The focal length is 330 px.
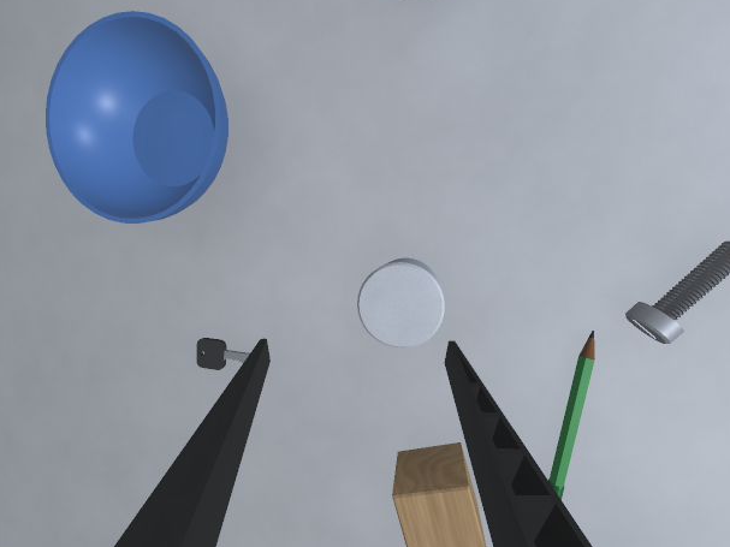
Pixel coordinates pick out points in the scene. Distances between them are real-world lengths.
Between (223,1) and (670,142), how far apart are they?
0.920 feet

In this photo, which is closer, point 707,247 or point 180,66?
point 707,247

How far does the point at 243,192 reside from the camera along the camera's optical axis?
0.225 metres

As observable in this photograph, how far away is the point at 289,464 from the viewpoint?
23.7 cm

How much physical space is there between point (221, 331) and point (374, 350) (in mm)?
111

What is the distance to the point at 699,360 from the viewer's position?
0.187 metres

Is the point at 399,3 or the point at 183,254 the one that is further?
the point at 183,254

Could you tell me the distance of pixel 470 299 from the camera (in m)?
0.205

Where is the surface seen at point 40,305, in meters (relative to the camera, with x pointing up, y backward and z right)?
(-0.027, -0.264, -0.262)

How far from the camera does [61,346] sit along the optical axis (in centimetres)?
26.4

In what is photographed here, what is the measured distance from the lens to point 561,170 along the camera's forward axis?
190 mm

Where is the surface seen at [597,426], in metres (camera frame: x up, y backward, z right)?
(-0.090, -0.199, 0.136)

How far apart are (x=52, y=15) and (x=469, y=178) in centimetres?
32.3

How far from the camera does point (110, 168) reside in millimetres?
224

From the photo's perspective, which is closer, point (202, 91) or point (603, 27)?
point (603, 27)

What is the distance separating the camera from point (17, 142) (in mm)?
255

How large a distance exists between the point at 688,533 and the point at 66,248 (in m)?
0.455
